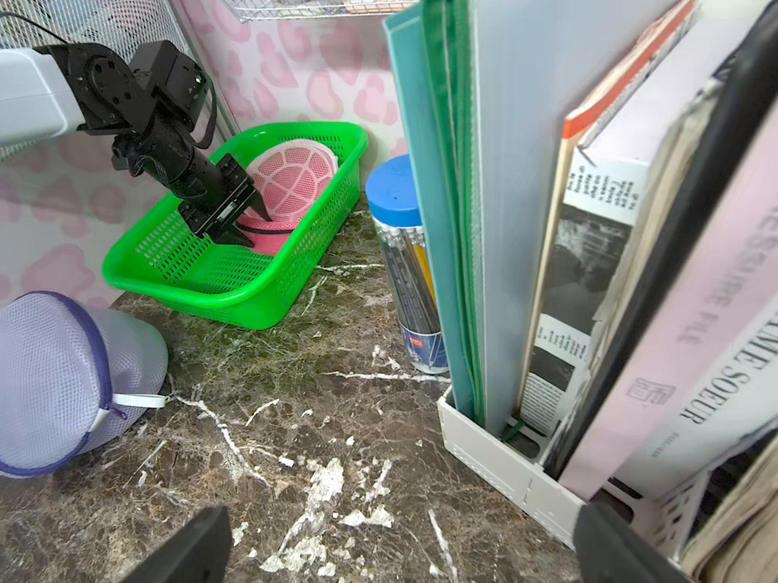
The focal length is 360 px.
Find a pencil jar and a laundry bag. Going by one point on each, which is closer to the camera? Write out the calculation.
Pencil jar: pixel (388, 186), depth ≈ 26.2 cm
Laundry bag: pixel (70, 363), depth ≈ 35.7 cm
Comparison: 26.2 < 35.7
Closer: pencil jar
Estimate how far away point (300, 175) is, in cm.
60.1
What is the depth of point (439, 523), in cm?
31.3
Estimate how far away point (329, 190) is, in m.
0.48
